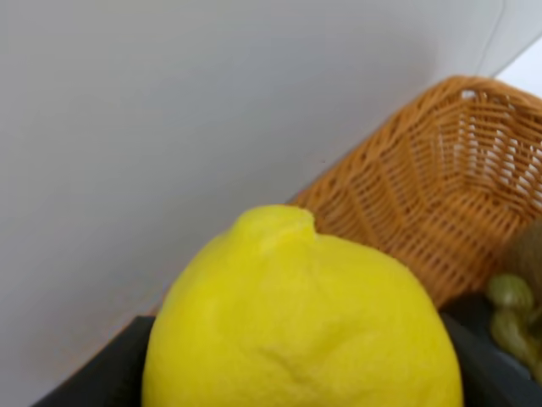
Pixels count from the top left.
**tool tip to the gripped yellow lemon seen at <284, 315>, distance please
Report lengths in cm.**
Approx. 4.8 cm.

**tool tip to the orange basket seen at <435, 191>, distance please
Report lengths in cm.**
Approx. 20.1 cm.

